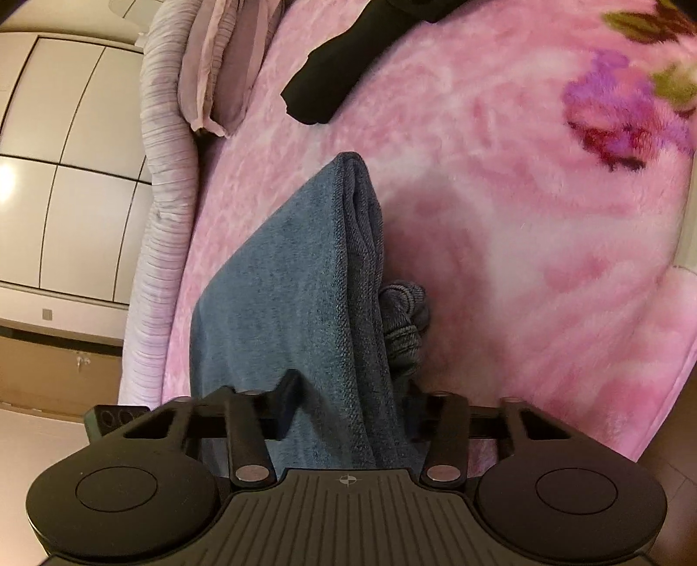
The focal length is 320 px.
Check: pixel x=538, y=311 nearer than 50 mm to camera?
No

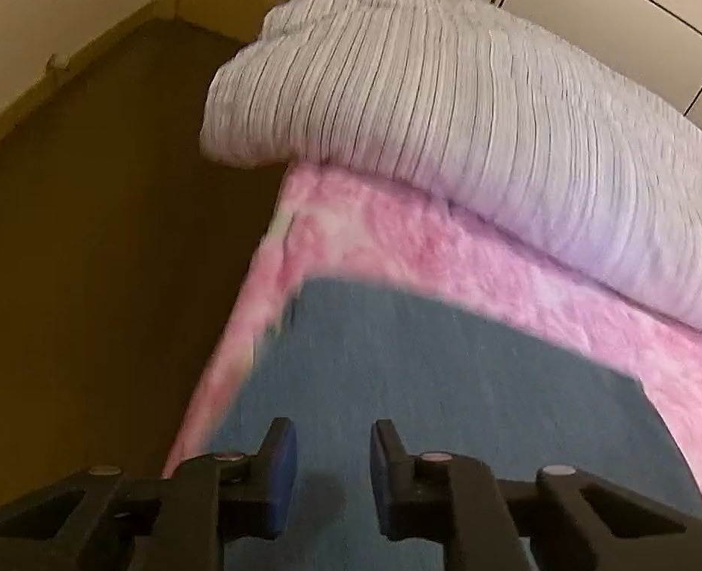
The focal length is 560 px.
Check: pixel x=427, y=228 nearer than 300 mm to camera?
No

